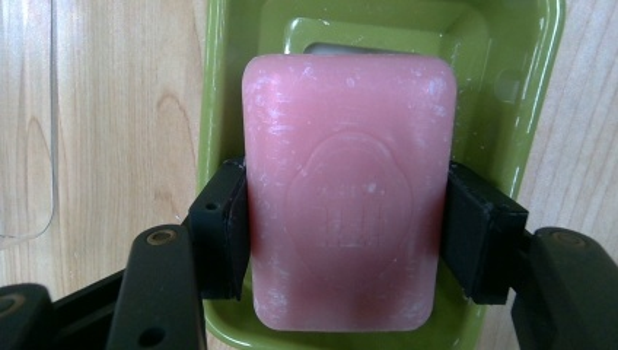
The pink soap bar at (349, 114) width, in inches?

About 1.8 inches

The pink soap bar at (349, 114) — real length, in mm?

About 66 millimetres

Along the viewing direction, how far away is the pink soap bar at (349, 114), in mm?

About 65 millimetres

